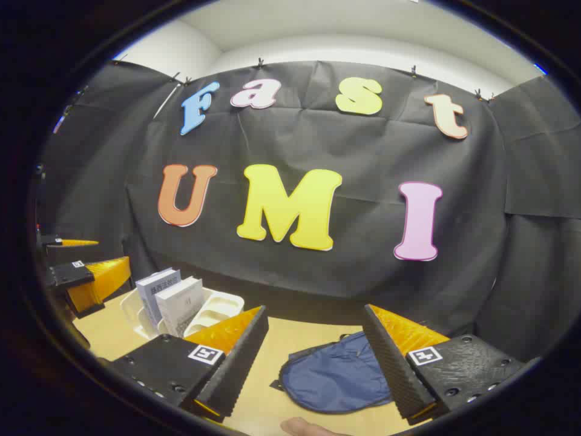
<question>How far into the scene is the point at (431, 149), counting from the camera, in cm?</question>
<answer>Close to 58.4 cm.</answer>
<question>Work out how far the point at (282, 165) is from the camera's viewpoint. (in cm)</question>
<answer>Its depth is about 72.3 cm.</answer>
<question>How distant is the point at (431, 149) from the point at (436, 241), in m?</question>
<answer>About 0.405 m apart.</answer>
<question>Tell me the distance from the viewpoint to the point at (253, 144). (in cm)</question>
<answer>The camera is 75.7 cm from the point at (253, 144).</answer>
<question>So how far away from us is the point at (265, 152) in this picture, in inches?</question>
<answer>About 29.3 in from the camera.</answer>
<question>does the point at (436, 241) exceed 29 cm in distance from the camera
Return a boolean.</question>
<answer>true</answer>
